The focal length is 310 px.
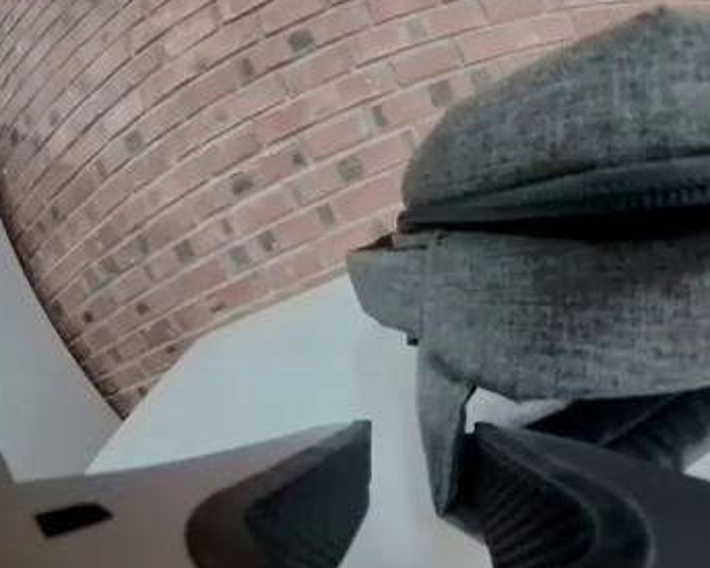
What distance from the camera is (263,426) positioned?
298 mm

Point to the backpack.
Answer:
[686, 191]

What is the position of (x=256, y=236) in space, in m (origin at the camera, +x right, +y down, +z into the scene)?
(-0.183, -0.087, 0.580)

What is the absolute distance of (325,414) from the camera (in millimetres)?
274

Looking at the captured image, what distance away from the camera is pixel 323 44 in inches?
17.62

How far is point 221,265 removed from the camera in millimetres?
607

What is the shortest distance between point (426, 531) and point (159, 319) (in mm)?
706

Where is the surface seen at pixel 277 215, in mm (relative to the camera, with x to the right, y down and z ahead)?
(-141, -121, 562)

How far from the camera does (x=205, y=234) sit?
1.922 ft

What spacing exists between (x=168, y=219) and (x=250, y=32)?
372 mm

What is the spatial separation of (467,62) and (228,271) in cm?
58.1

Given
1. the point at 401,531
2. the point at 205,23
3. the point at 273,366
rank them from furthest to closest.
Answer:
the point at 205,23 → the point at 273,366 → the point at 401,531

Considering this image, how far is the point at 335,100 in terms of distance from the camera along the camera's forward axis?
1.578 feet

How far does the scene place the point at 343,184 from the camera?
0.532 m

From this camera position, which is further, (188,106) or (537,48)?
(188,106)

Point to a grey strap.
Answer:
(438,455)

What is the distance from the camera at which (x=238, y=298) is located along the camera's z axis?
24.80 inches

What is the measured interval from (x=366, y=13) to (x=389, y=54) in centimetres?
8.3

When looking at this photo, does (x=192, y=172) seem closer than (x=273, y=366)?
No
